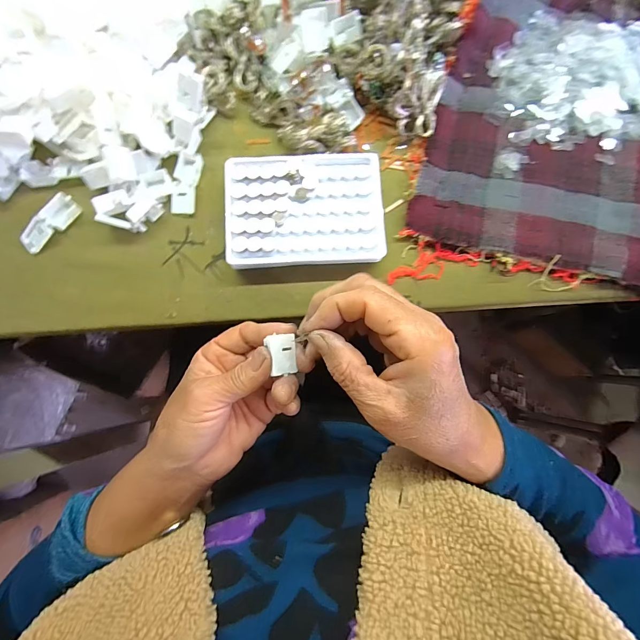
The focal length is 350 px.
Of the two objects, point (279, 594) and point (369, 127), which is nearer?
point (279, 594)

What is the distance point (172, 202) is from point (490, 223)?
279 mm

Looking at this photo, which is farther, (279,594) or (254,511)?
(254,511)

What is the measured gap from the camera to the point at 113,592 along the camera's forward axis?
8.10 inches

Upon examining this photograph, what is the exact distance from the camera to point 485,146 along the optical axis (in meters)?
0.308

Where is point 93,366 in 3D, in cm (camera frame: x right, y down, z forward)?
(-61.2, 12.7, 94.0)

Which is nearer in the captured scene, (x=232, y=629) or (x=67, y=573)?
(x=232, y=629)

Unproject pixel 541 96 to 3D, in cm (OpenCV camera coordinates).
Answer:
(20.1, -20.3, 31.4)

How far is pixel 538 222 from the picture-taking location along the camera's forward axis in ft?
0.986

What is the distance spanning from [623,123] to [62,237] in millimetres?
512

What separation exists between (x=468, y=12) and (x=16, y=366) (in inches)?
44.13

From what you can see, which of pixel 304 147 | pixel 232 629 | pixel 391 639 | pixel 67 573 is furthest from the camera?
pixel 304 147

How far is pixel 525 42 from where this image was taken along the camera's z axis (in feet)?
1.058

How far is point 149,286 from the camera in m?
0.298

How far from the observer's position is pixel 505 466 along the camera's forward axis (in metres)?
0.213

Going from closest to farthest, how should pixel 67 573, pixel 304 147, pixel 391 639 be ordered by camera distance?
1. pixel 391 639
2. pixel 67 573
3. pixel 304 147

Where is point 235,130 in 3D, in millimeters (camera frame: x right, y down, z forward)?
(-79, -178, 326)

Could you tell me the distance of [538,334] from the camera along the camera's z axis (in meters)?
0.946

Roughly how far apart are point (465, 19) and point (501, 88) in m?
0.065

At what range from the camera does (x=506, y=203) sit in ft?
0.994

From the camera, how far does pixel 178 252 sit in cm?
30.5

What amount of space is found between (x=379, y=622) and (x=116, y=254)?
0.320 m

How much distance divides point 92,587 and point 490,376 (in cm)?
105.8
